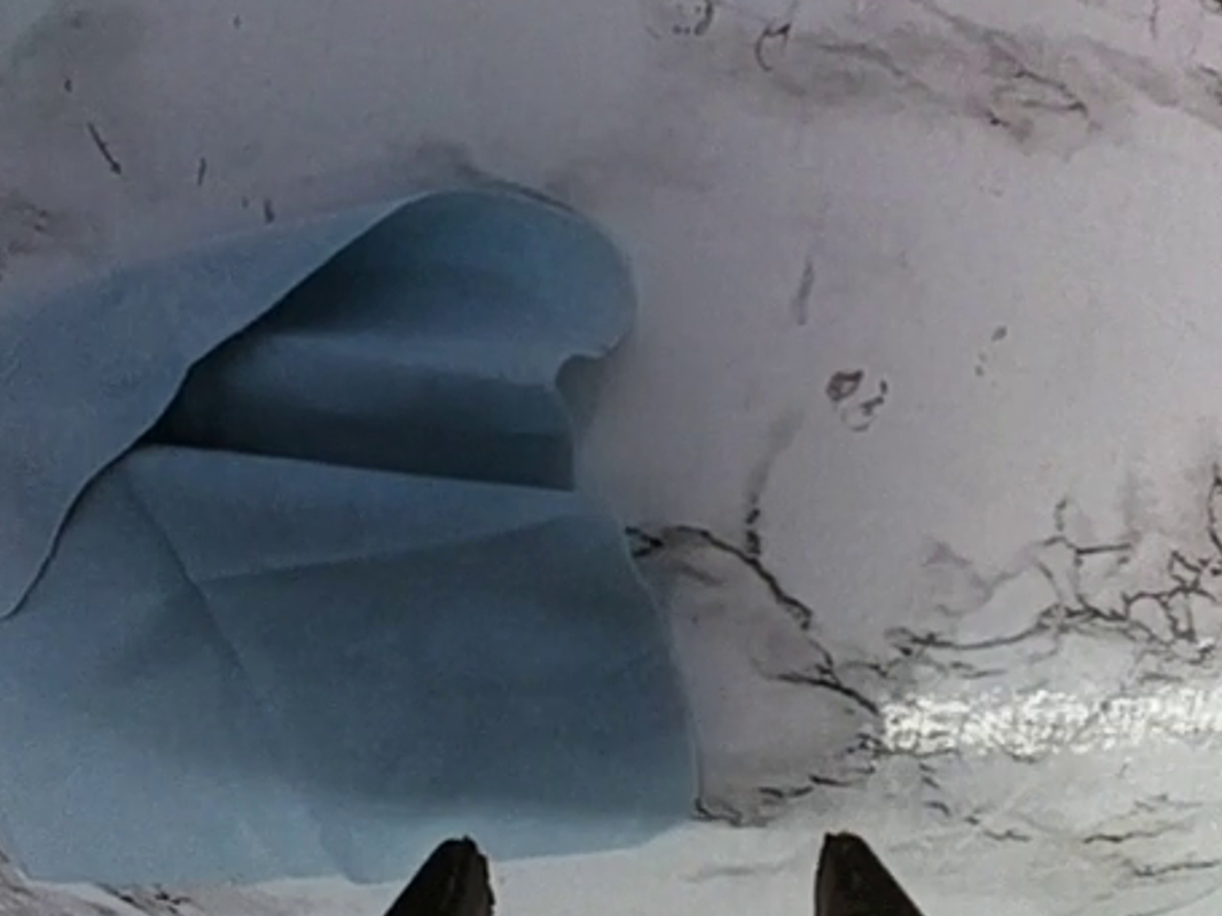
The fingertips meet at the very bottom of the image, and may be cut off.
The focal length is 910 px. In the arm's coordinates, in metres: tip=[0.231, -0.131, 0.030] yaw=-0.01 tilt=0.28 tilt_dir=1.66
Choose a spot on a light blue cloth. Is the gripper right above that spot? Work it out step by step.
Light blue cloth: pixel (259, 578)
Spot straight below the gripper: (656, 772)
Error right in the picture ≈ -0.051 m
Error up in the picture ≈ 0.029 m
Picture right, in the arm's axes = (cos(yaw), sin(yaw)) = (cos(-0.01), sin(-0.01)) = (1.000, -0.010)
Picture up, in the arm's axes = (-sin(yaw), cos(yaw)) = (0.010, 1.000)
Move = error right × picture right + error up × picture up = -0.051 × (1.000, -0.010) + 0.029 × (0.010, 1.000) = (-0.051, 0.030) m
New position = tip + move = (0.231, -0.131) + (-0.051, 0.030) = (0.180, -0.101) m
Length of the move = √((-0.051)² + 0.030²) = 0.059 m
Lined up (within 0.02 m)? 0.059 ≥ 0.02, so no
